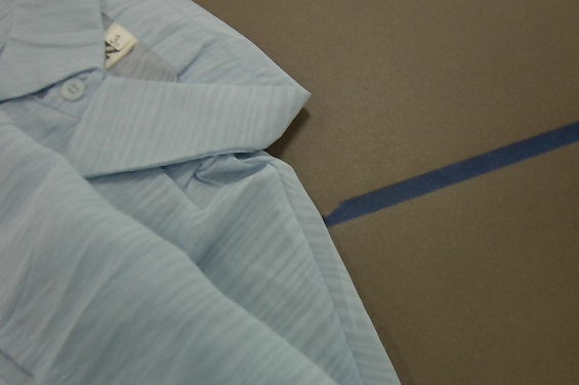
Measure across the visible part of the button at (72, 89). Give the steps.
True size ≈ 1.3 cm
Opposite edges: (64, 98), (81, 80)
Apparent size = sqrt((81 - 64)^2 + (98 - 80)^2) = 25 px
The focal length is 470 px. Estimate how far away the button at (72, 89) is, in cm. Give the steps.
Depth = focal length * true size / apparent size = 470 * 1.3 / 25 = 24.4 cm
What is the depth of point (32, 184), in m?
0.203
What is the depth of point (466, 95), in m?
0.230
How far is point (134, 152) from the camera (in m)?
0.220
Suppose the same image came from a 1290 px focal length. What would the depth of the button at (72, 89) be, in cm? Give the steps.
Depth = focal length * true size / apparent size = 1290 * 1.3 / 25 = 67.1 cm
